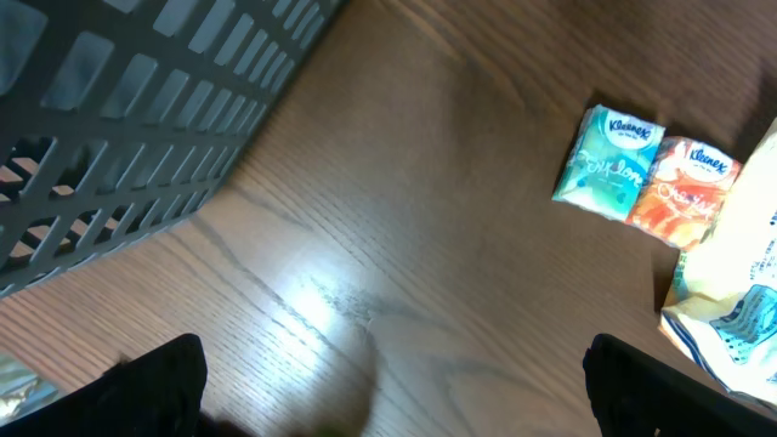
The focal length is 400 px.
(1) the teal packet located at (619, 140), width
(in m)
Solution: 0.055 m.
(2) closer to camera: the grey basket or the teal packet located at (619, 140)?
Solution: The grey basket.
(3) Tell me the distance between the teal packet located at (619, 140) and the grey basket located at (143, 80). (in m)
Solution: 0.291 m.
